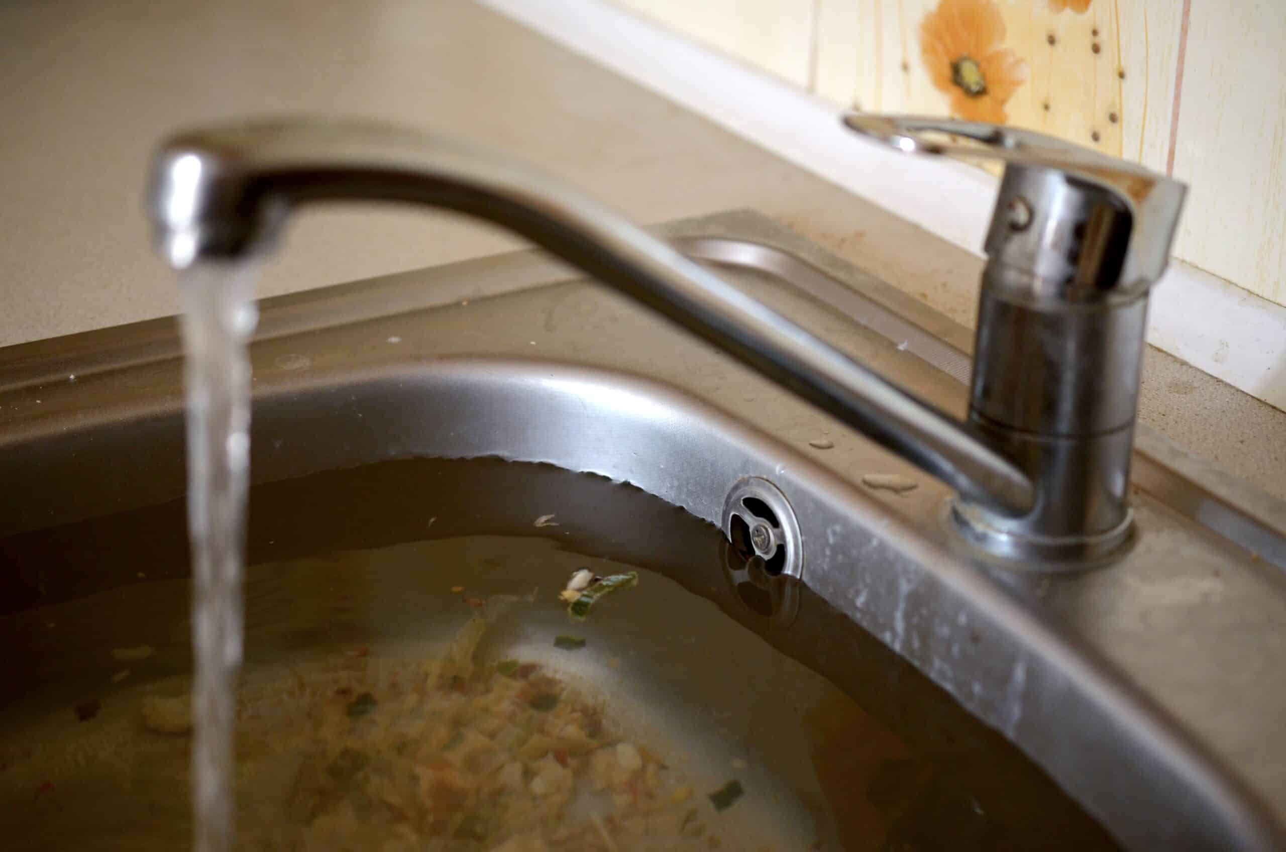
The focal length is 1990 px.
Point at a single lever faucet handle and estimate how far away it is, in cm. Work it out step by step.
Location: (1055, 205)
Edge pixels: (849, 112), (1168, 259)
Apparent size = √((1168 − 849)² + (259 − 112)²) = 351 px
Real size ≈ 9.1 cm
Distance from the camera = focal length × real size / apparent size = 1990 × 9.1 / 351 = 51.6 cm
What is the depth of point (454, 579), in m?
0.650
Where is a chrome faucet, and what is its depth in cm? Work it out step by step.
Location: (1020, 354)
Edge pixels: (156, 153), (1136, 377)
Apparent size = √((1136 − 156)² + (377 − 153)²) = 1005 px
Real size ≈ 26.0 cm
Distance from the camera = focal length × real size / apparent size = 1990 × 26.0 / 1005 = 51.5 cm
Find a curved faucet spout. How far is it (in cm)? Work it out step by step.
Location: (566, 223)
Edge pixels: (187, 133), (1029, 480)
Apparent size = √((1029 − 187)² + (480 − 133)²) = 911 px
Real size ≈ 20.1 cm
Distance from the camera = focal length × real size / apparent size = 1990 × 20.1 / 911 = 43.9 cm
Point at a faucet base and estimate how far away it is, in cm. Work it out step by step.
Location: (1037, 544)
Edge pixels: (951, 524), (1128, 550)
Apparent size = √((1128 − 951)² + (550 − 524)²) = 179 px
Real size ≈ 5.2 cm
Distance from the camera = focal length × real size / apparent size = 1990 × 5.2 / 179 = 57.8 cm
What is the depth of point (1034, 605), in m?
0.559
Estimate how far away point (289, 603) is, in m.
0.638
